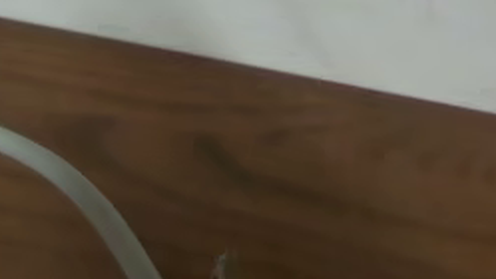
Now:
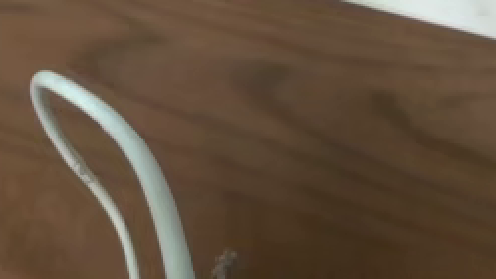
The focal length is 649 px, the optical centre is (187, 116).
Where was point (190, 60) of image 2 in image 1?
[15, 118]
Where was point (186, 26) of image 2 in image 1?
[10, 84]
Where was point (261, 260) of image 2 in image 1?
out of view
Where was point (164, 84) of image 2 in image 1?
out of view
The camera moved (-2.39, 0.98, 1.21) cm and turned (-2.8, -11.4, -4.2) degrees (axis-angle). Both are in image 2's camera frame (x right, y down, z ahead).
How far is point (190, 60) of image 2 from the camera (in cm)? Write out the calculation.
Match in image 1: (15, 118)
Lens distortion: small
With the camera's turn undone = (15, 118) rotated by (2.8, 11.4, 4.2) degrees = (149, 79)
Disparity in x = 149 − 190 = -41 px
Pixels from centre = 149 − 187 = -38 px
Depth = (focal length × move right − pixels from centre × move ahead) / disparity = (649 × (-2.39) − (-38) × 1.21) / (-41) = (-1551.11 − (-45.98)) / (-41) = -1505.13 / (-41) = 36.7 cm
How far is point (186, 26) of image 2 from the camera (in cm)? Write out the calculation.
Match in image 1: (10, 84)
Lens distortion: small
With the camera's turn undone = (10, 84) rotated by (2.8, 11.4, 4.2) degrees = (147, 46)
Disparity in x = 147 − 186 = -39 px
Pixels from centre = 147 − 187 = -40 px
Depth = (focal length × move right − pixels from centre × move ahead) / disparity = (649 × (-2.39) − (-40) × 1.21) / (-39) = (-1551.11 − (-48.4)) / (-39) = -1502.71 / (-39) = 38.5 cm
